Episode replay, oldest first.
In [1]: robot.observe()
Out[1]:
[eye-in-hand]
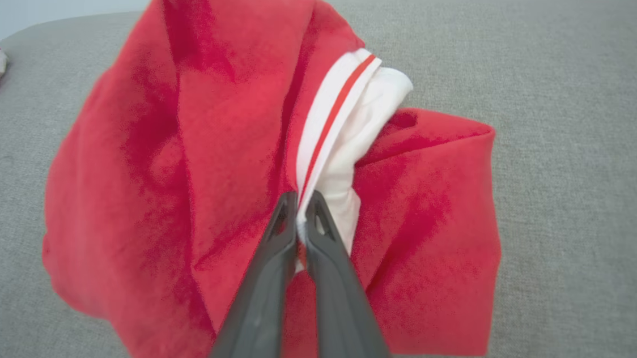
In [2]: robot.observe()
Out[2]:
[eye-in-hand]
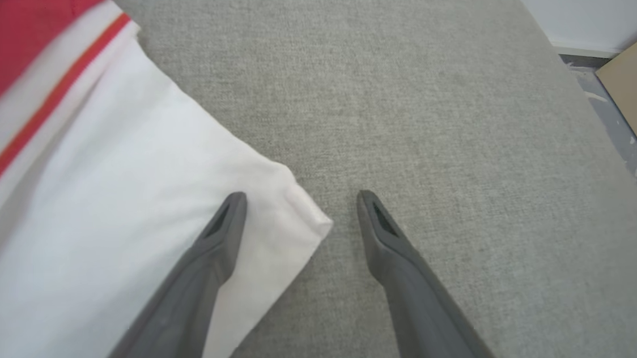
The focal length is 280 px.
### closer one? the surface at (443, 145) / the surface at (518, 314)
The surface at (518, 314)

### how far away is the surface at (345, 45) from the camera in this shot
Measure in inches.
5.8 inches

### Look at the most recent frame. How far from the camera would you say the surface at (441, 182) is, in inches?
4.9 inches

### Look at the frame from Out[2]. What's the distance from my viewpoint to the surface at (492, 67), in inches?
6.7 inches

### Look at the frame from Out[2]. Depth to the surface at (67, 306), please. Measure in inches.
2.9 inches

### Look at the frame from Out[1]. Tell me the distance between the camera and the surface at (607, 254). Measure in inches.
5.3 inches

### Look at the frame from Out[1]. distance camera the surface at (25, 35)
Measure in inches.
15.3 inches

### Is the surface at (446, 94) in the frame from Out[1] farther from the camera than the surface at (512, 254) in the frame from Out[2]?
Yes

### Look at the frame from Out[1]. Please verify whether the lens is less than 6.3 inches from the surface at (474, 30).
No

